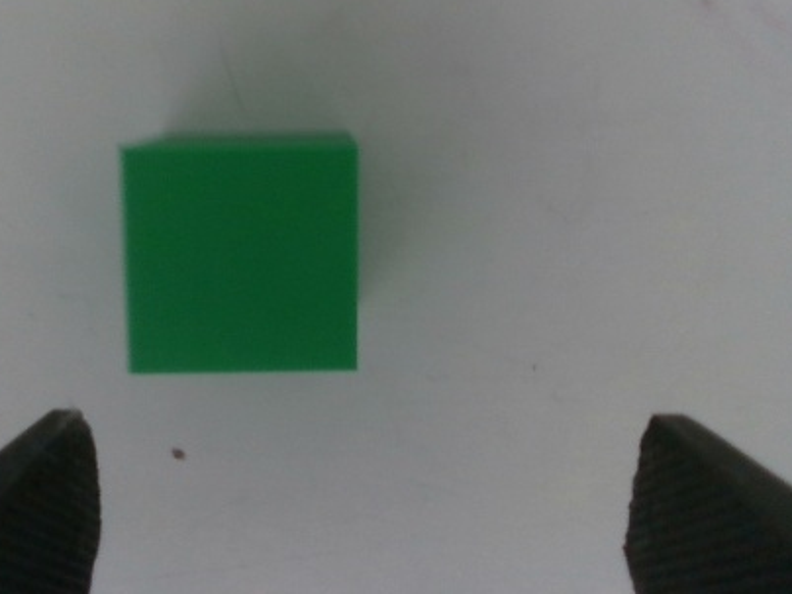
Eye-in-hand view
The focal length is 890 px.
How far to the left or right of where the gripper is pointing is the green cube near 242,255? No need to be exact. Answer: left by 0.02 m
